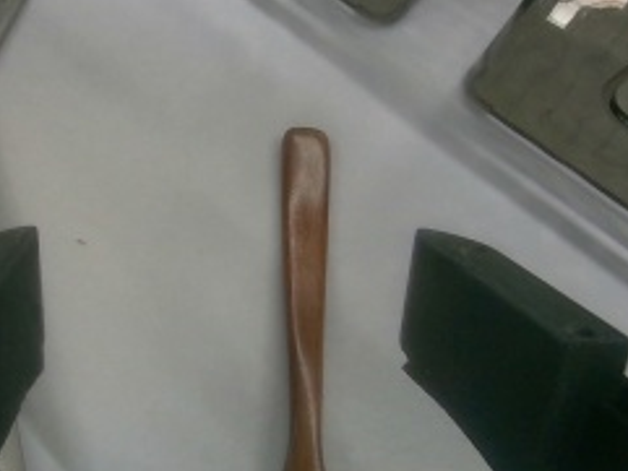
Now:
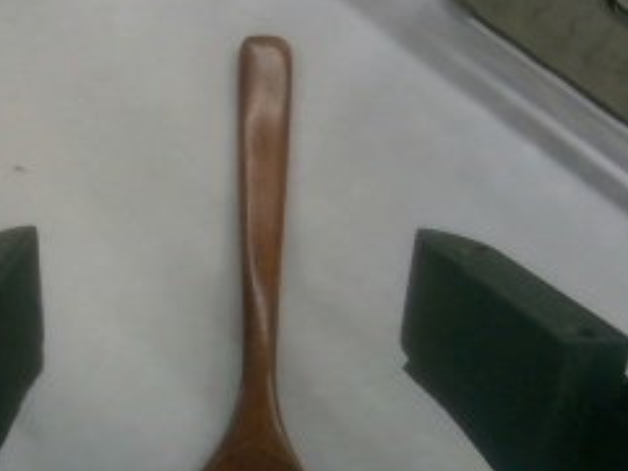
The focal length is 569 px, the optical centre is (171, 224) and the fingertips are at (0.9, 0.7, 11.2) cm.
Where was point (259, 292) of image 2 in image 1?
[304, 362]
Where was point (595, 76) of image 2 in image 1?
[603, 170]
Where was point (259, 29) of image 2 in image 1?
[300, 122]
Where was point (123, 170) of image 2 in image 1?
[176, 246]
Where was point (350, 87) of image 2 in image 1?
[382, 174]
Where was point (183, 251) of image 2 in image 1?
[233, 323]
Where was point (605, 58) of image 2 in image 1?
[611, 154]
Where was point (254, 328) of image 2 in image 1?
[300, 395]
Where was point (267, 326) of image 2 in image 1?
[312, 394]
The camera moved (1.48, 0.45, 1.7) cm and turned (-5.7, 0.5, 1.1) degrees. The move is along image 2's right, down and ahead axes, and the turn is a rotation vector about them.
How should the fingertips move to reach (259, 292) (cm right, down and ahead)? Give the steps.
In image 1: (304, 362)
Lens distortion: small
With the camera's turn undone = (304, 362) rotated by (5.7, -0.5, -1.1) degrees = (298, 301)
Disparity in x = 298 - 259 = 39 px
Pixels from centre = 298 - 171 = 127 px
Depth = (focal length · move right - pixels from centre · move ahead) / disparity = (569 · 1.48 - 127 · 1.7) / 39 = (842.12 - 215.9) / 39 = 626.22 / 39 = 16.1 cm
Right of the camera = (x - centre x) · depth / focal length = (259 - 171) · 16.1 / 569 = 2.5 cm
Down from the camera = (y - centre y) · depth / focal length = (292 - 224) · 16.1 / 569 = 1.9 cm
From the fingertips = (right, down, depth) - fingertips = (2.5, 1.9, 16.1) - (0.9, 0.7, 11.2) = (1.6, 1.2, 4.9) cm
If I closed now, would that point be between the fingertips? no
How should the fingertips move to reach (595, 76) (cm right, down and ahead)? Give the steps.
In image 1: (603, 170)
Lens distortion: small
With the camera's turn undone = (603, 170) rotated by (5.7, -0.5, -1.1) degrees = (600, 104)
Disparity in y = 104 - 76 = 28 px
Pixels from centre = 104 - 224 = -120 px
Depth = (focal length · move down - pixels from centre · move ahead) / disparity = (569 · 0.45 - (-120) · 1.7) / 28 = (256.05 - (-204)) / 28 = 460.05 / 28 = 16.4 cm
Right of the camera ≈ 12.4 cm
Down from the camera ≈ -4.3 cm
From the fingertips = (right, down, depth) - fingertips = (12.4, -4.3, 16.4) - (0.9, 0.7, 11.2) = (11.5, -5.0, 5.2) cm
If I closed now, would that point be between the fingertips? no
